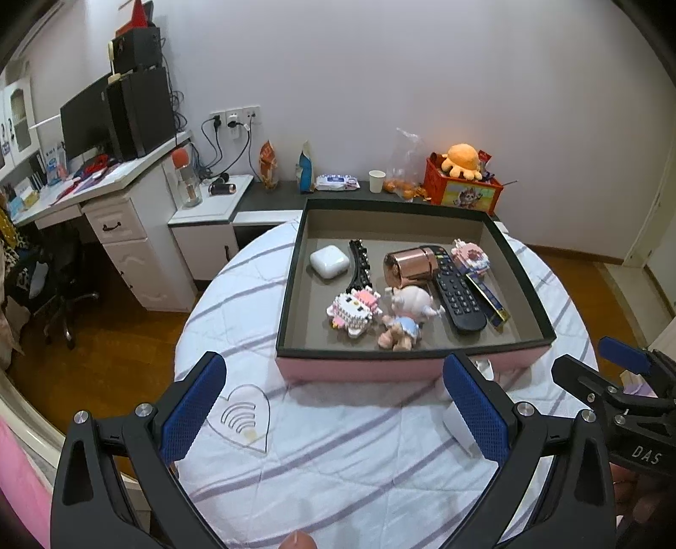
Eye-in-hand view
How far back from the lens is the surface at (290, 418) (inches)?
8.0
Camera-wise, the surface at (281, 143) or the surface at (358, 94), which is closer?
surface at (358, 94)
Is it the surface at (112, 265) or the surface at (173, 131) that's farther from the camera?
surface at (112, 265)
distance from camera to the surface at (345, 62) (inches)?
32.1
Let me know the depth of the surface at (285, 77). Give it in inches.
33.8
